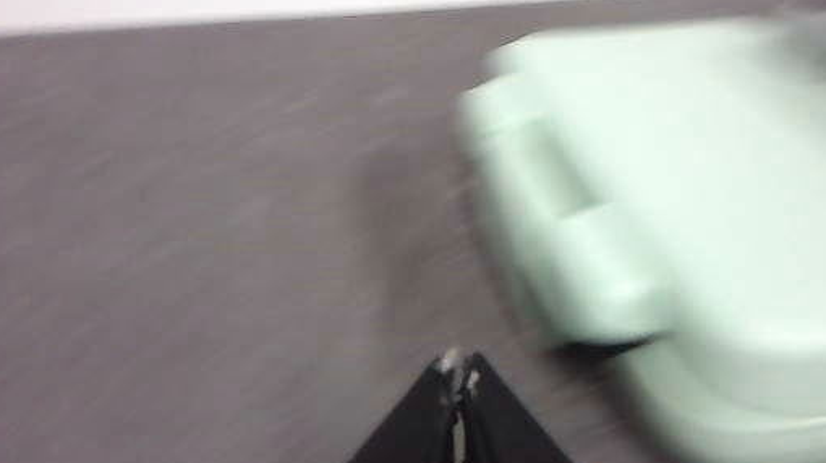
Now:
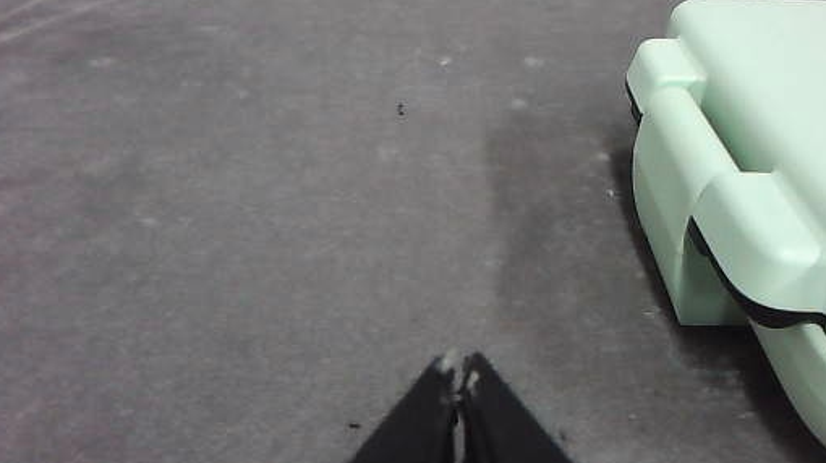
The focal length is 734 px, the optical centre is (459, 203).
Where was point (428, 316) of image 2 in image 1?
[307, 380]
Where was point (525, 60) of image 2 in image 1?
[381, 95]
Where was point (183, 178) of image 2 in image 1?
[35, 268]
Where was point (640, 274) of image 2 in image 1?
[507, 304]
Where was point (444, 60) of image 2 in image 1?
[301, 103]
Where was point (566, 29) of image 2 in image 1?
[418, 58]
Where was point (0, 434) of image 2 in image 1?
out of view
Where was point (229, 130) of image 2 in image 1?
[80, 207]
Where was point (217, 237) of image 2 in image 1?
[79, 328]
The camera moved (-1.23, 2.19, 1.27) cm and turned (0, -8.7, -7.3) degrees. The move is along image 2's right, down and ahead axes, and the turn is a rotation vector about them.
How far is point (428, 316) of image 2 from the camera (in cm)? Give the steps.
In image 1: (307, 380)
Lens distortion: small
Without the rotation = (307, 380) rotated by (0, 8.7, 7.3) degrees = (400, 363)
Disparity in y = 363 - 316 = 47 px
Pixels from centre = 363 - 203 = 160 px
Depth = (focal length * move down - pixels from centre * move ahead) / disparity = (734 * 2.19 - 160 * 1.27) / 47 = (1607.46 - 203.2) / 47 = 1404.26 / 47 = 29.9 cm
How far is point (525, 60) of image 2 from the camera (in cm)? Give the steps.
In image 1: (381, 95)
Lens distortion: small
Without the rotation = (381, 95) rotated by (0, 8.7, 7.3) degrees = (507, 93)
Disparity in y = 93 - 60 = 33 px
Pixels from centre = 93 - 203 = -110 px
Depth = (focal length * move down - pixels from centre * move ahead) / disparity = (734 * 2.19 - (-110) * 1.27) / 33 = (1607.46 - (-139.7)) / 33 = 1747.16 / 33 = 52.9 cm
